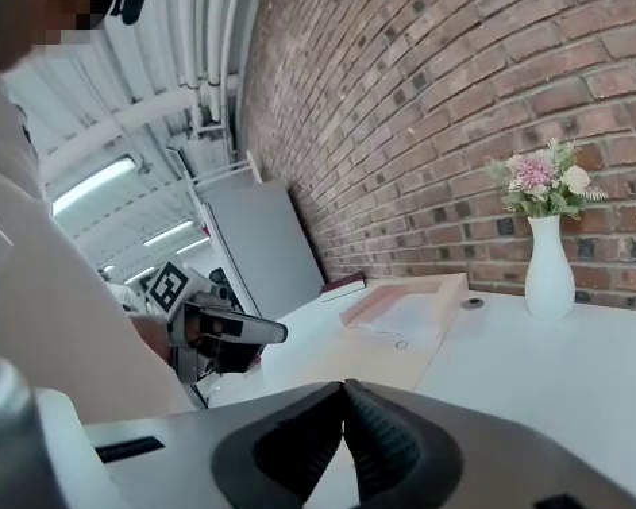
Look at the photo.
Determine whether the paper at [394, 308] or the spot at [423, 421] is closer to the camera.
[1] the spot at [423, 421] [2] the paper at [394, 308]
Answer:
1
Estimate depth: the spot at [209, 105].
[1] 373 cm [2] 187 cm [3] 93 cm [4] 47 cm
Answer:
2
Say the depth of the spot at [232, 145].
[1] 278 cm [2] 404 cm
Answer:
1
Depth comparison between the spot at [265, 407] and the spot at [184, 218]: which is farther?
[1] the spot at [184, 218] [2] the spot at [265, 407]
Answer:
1
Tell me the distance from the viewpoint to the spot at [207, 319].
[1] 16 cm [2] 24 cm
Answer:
2
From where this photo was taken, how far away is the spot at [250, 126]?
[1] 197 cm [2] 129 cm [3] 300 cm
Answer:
1
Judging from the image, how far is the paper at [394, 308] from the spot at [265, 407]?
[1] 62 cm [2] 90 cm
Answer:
1
